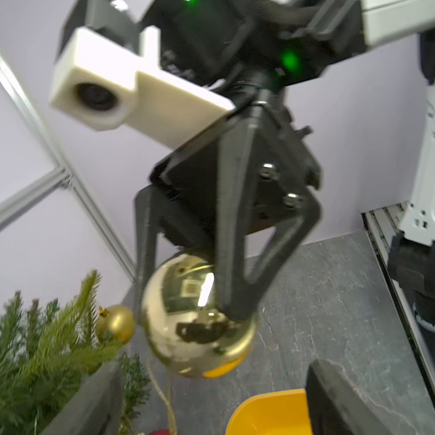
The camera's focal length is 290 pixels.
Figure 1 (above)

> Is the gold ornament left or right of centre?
left
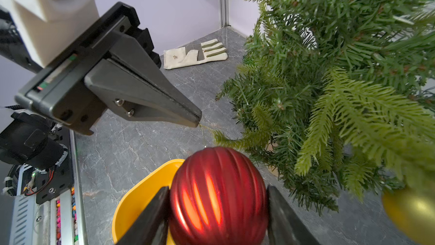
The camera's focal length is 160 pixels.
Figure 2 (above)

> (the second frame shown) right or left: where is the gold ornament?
right
